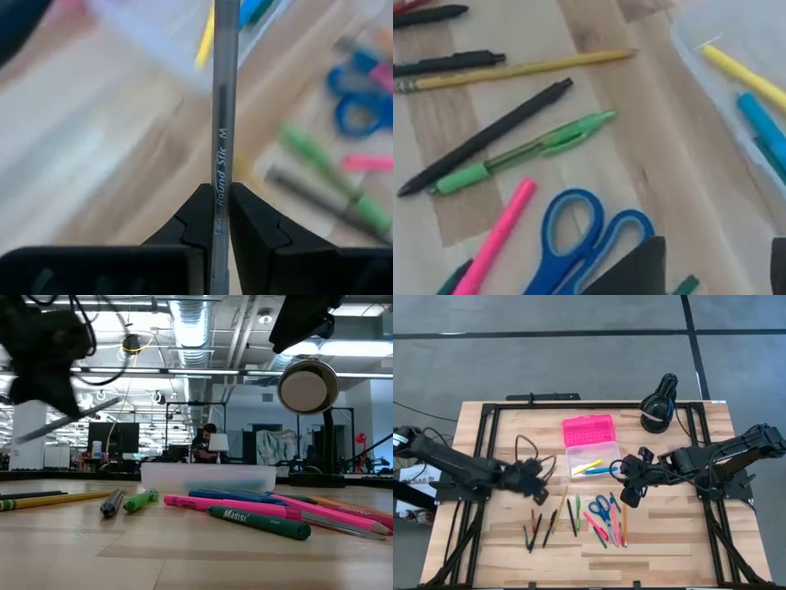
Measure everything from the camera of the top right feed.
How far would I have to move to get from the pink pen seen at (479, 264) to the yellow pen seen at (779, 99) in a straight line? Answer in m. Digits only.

0.229

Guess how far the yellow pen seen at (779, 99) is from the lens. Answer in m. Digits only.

0.309

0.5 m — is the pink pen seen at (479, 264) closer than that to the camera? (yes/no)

yes

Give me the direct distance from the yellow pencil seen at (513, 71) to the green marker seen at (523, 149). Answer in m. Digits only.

0.067

